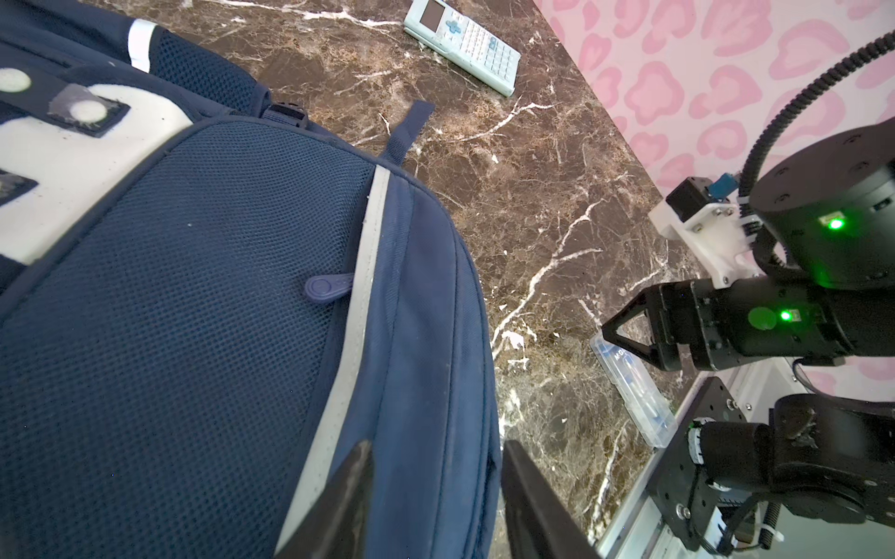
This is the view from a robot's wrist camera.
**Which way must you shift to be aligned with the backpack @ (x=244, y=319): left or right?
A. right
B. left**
B

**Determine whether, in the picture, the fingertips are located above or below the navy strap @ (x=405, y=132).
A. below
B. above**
A

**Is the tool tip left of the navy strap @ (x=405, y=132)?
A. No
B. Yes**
A

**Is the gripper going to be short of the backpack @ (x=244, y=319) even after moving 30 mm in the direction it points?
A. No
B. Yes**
B

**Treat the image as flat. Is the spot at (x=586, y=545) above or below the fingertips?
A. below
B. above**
A

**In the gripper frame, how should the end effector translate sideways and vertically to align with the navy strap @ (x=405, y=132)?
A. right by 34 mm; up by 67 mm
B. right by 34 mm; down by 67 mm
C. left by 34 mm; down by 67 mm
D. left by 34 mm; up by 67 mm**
D

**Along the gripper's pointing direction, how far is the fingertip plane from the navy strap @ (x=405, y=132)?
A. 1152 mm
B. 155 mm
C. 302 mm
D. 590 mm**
C

